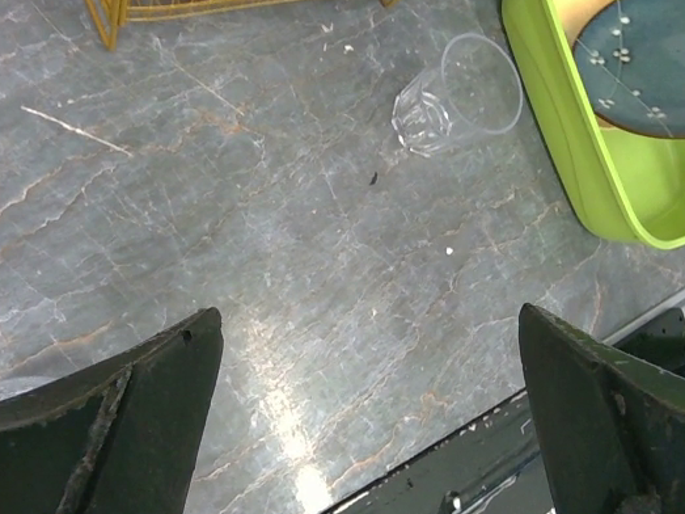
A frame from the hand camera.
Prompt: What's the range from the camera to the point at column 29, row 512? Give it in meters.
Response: 0.069 meters.

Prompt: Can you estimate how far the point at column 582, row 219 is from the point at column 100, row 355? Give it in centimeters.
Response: 47.4 centimeters.

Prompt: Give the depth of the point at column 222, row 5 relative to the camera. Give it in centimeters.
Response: 40.8 centimeters.

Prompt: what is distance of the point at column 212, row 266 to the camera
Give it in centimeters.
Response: 37.7 centimeters.

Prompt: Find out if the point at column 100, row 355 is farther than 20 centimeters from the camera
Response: Yes.

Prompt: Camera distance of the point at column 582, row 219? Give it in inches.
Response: 21.3 inches.

